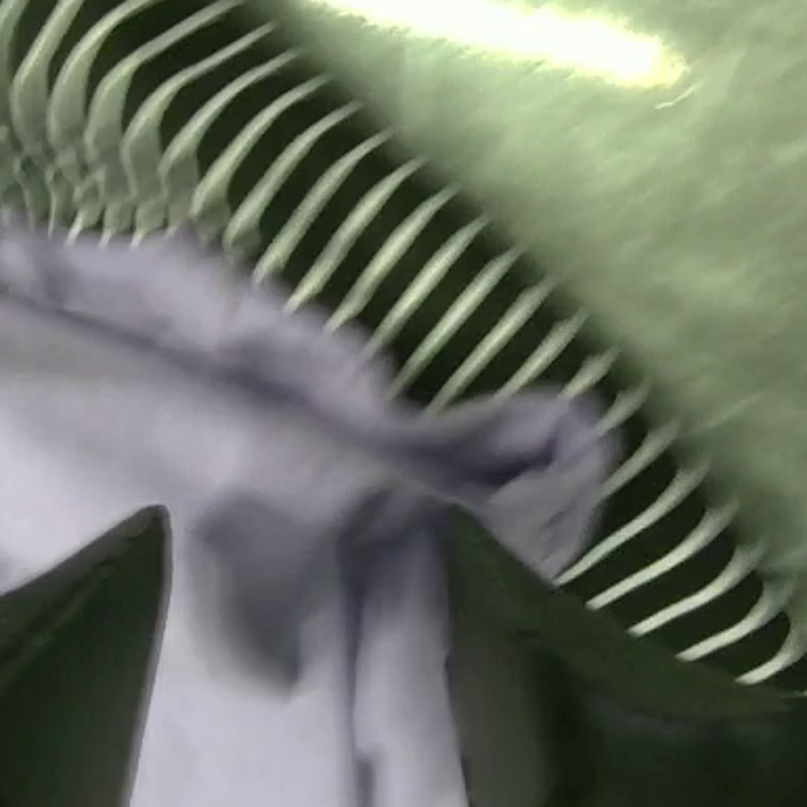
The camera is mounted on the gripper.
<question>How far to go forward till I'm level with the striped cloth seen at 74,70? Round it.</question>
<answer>Approx. 0.10 meters.</answer>
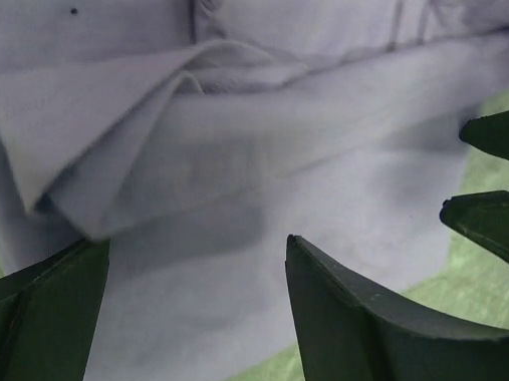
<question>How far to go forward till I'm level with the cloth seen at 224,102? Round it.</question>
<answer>Approx. 0.04 meters.</answer>
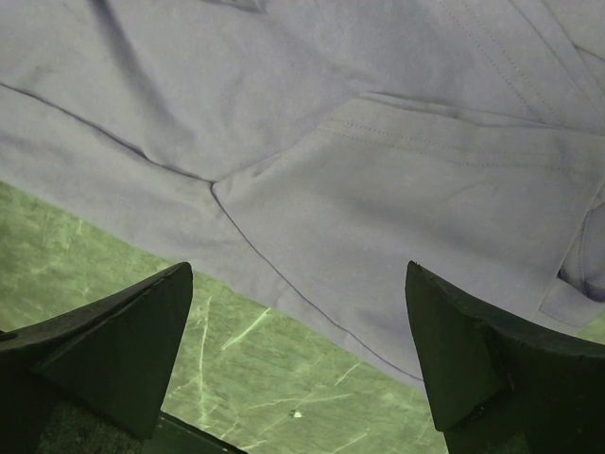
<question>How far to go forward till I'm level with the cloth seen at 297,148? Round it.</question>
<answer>Approx. 0.09 meters.</answer>
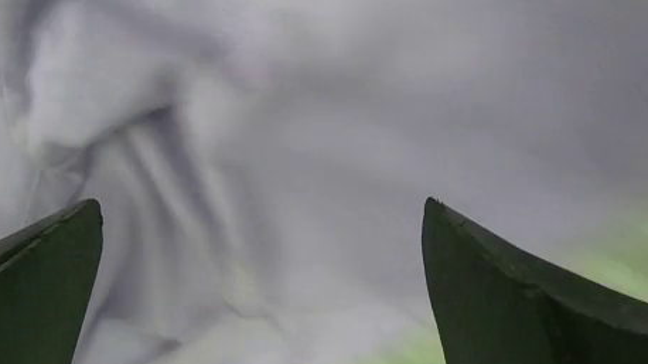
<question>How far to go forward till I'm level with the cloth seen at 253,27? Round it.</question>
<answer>Approx. 0.11 meters.</answer>
